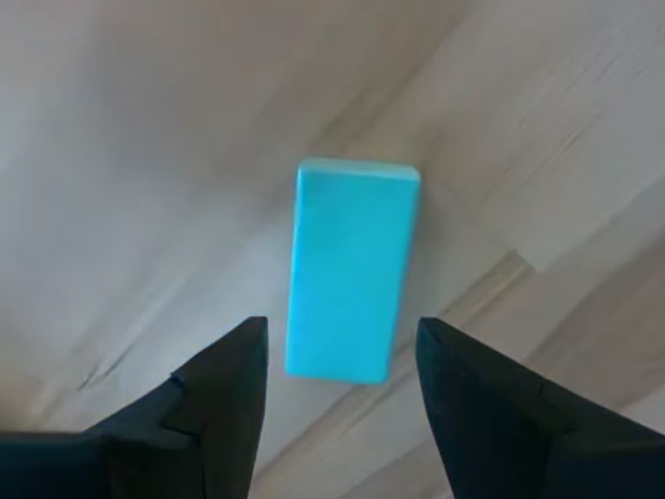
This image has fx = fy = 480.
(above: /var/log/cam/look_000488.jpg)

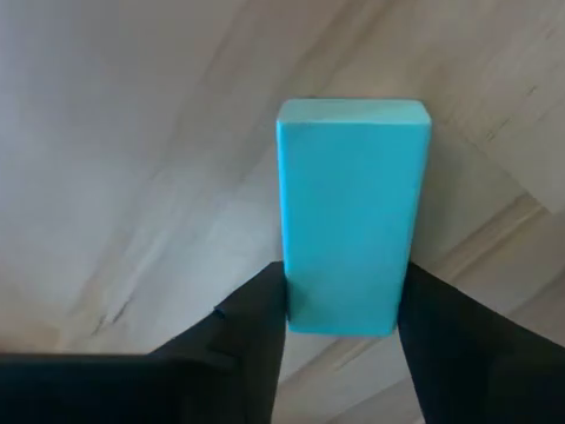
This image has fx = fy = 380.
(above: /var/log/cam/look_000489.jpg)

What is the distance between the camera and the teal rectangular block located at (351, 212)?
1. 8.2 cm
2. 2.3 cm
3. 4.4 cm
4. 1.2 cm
1. 8.2 cm
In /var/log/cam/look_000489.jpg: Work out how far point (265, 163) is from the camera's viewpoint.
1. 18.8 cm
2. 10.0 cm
2. 10.0 cm
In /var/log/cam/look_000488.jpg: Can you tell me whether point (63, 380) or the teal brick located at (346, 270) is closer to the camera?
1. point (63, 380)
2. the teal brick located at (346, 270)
2. the teal brick located at (346, 270)
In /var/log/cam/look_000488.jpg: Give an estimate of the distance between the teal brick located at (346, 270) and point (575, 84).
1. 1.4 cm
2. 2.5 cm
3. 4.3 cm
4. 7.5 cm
4. 7.5 cm
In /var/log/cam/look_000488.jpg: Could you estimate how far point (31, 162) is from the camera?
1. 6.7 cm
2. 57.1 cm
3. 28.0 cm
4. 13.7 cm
4. 13.7 cm
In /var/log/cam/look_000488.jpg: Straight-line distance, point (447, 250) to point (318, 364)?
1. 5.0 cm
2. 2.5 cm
1. 5.0 cm
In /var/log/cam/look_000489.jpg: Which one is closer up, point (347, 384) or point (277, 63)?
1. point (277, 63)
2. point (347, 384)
1. point (277, 63)
